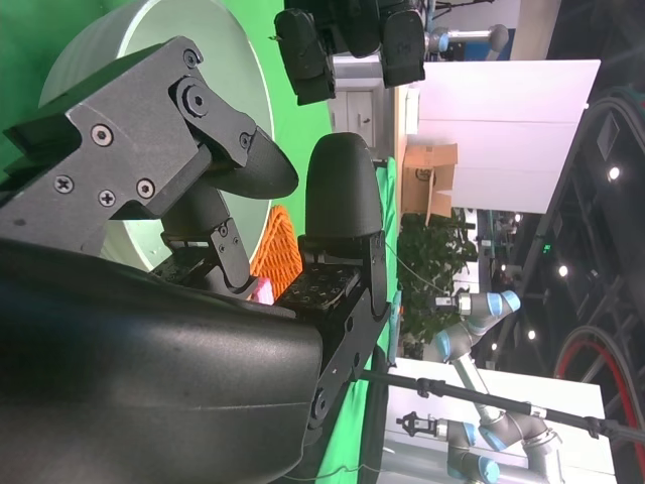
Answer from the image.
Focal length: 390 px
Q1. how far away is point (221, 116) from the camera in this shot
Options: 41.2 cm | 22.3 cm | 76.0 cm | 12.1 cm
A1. 12.1 cm

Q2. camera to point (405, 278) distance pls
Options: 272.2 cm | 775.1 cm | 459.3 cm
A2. 459.3 cm

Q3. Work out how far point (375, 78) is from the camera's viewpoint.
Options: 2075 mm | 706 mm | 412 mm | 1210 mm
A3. 2075 mm

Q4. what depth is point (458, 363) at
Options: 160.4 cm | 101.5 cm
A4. 160.4 cm

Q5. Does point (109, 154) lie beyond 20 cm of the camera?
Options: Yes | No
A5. No

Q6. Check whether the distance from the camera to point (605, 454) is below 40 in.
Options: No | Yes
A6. No

